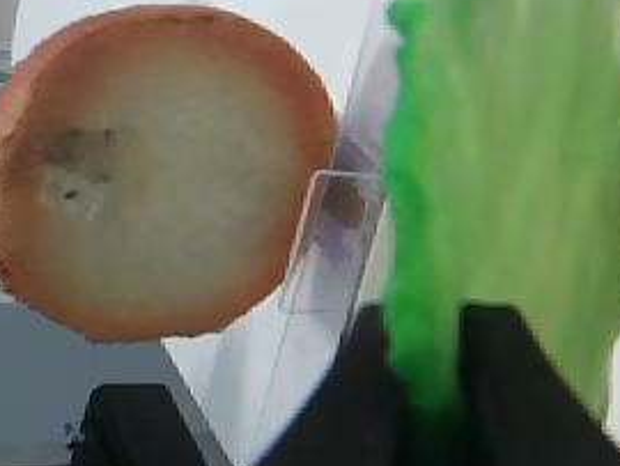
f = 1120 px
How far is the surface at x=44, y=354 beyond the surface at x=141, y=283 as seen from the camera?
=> It's 68.6 centimeters farther away.
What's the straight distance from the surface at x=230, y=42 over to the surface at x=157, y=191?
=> Looks like 4.4 centimeters.
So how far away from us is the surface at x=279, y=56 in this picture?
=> Roughly 30.1 centimeters from the viewpoint.
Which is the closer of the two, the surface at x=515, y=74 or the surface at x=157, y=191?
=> It's the surface at x=515, y=74.
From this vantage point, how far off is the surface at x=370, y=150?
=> 32.0 centimeters.
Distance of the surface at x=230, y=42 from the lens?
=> Depth: 29.4 centimeters.
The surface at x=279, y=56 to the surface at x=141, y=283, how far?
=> It's about 7.1 centimeters.
